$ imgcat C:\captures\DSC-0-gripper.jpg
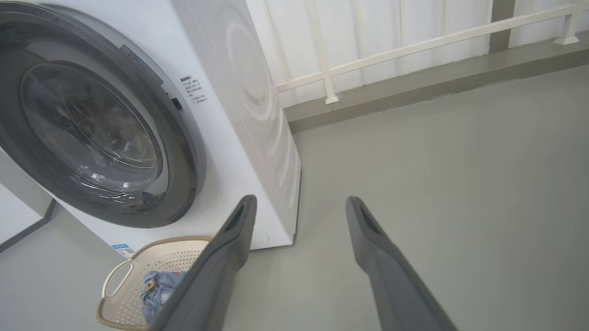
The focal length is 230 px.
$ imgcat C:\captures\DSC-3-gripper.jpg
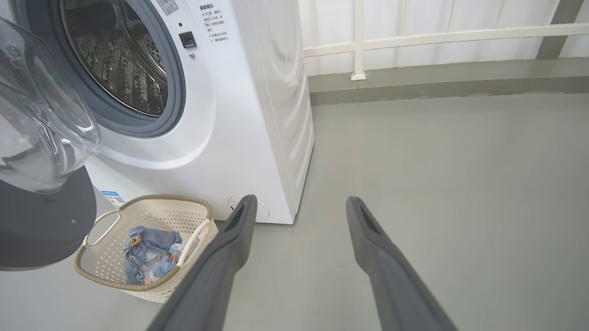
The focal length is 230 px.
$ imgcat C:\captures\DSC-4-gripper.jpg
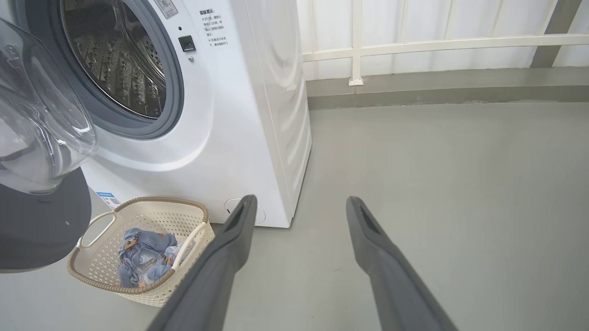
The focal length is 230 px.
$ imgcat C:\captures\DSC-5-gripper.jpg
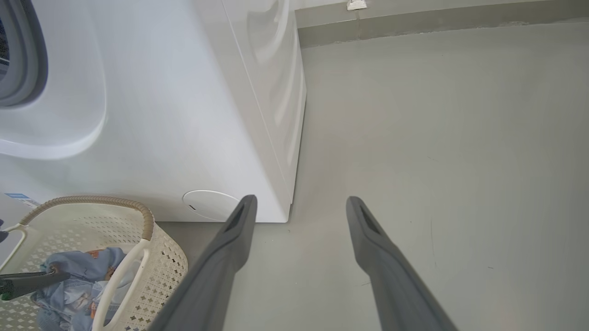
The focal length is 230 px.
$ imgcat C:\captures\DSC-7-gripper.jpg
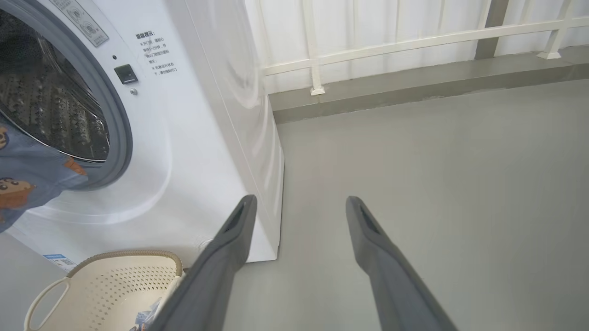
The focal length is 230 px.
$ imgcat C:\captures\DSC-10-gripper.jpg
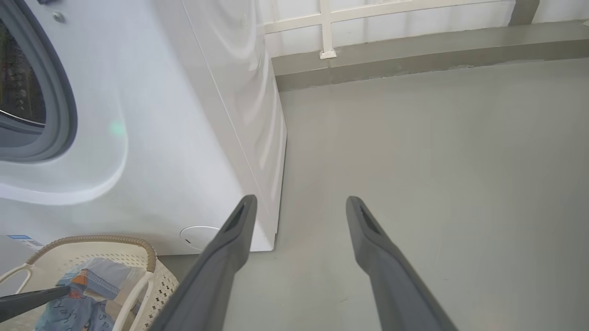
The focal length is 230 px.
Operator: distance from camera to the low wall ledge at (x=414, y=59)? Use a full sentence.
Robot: The camera is separated from the low wall ledge at (x=414, y=59) by 819 mm.
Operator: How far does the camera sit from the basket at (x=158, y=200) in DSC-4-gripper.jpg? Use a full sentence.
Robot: The basket at (x=158, y=200) in DSC-4-gripper.jpg sits 576 mm from the camera.
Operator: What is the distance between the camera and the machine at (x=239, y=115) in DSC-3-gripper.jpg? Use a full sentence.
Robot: Along the camera's viewing axis, the machine at (x=239, y=115) in DSC-3-gripper.jpg is 384 mm out.
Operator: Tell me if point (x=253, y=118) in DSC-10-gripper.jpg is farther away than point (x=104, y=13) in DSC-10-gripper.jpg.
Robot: Yep
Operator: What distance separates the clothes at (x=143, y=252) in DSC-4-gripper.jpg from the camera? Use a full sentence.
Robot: Measured from the camera, the clothes at (x=143, y=252) in DSC-4-gripper.jpg is 501 mm away.
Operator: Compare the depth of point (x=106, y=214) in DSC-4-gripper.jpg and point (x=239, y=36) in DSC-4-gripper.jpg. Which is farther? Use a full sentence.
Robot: Between point (x=106, y=214) in DSC-4-gripper.jpg and point (x=239, y=36) in DSC-4-gripper.jpg, the one lying at greater depth is point (x=106, y=214) in DSC-4-gripper.jpg.
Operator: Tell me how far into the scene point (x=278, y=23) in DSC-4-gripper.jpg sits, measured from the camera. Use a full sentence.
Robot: Point (x=278, y=23) in DSC-4-gripper.jpg lies at roughly 441 mm from the camera.
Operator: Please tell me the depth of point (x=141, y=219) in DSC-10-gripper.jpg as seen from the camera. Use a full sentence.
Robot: The camera sees point (x=141, y=219) in DSC-10-gripper.jpg at a depth of 367 mm.
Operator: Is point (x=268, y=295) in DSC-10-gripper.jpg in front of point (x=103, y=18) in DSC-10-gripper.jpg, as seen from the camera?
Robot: Nope
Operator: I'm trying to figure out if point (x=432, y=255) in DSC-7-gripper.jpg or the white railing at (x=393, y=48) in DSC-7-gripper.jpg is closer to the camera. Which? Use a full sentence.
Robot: In the depth comparison of point (x=432, y=255) in DSC-7-gripper.jpg and the white railing at (x=393, y=48) in DSC-7-gripper.jpg, the closer one is point (x=432, y=255) in DSC-7-gripper.jpg.
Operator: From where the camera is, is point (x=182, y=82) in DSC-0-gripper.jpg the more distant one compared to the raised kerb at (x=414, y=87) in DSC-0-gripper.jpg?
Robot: Nope
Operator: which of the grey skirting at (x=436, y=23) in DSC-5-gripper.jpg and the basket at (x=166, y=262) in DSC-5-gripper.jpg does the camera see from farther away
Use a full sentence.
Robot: Of the grey skirting at (x=436, y=23) in DSC-5-gripper.jpg and the basket at (x=166, y=262) in DSC-5-gripper.jpg, the more distant from the viewpoint is the grey skirting.
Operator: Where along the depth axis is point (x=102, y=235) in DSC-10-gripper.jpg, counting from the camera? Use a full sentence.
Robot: The z-distance from the camera to point (x=102, y=235) in DSC-10-gripper.jpg is 390 mm.
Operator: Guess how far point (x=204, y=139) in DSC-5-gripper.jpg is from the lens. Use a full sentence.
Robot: The distance from the camera to point (x=204, y=139) in DSC-5-gripper.jpg is 239 mm.
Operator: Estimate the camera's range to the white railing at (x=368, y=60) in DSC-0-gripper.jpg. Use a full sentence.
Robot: The range from the camera to the white railing at (x=368, y=60) in DSC-0-gripper.jpg is 1049 mm.
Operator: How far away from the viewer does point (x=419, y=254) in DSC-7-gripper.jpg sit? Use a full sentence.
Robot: Point (x=419, y=254) in DSC-7-gripper.jpg is at a depth of 475 mm.
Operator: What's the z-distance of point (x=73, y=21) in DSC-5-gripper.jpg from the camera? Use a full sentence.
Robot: The range from the camera to point (x=73, y=21) in DSC-5-gripper.jpg is 169 mm.
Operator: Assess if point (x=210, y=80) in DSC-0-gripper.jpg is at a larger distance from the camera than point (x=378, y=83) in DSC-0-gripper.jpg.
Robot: Nope
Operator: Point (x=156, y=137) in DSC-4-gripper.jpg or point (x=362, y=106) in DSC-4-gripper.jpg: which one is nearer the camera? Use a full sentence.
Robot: Of point (x=156, y=137) in DSC-4-gripper.jpg and point (x=362, y=106) in DSC-4-gripper.jpg, nearest the camera position is point (x=156, y=137) in DSC-4-gripper.jpg.
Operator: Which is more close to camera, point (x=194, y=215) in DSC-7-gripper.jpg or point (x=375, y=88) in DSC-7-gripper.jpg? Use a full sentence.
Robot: Weighing point (x=194, y=215) in DSC-7-gripper.jpg against point (x=375, y=88) in DSC-7-gripper.jpg for camera distance, the nearer is point (x=194, y=215) in DSC-7-gripper.jpg.
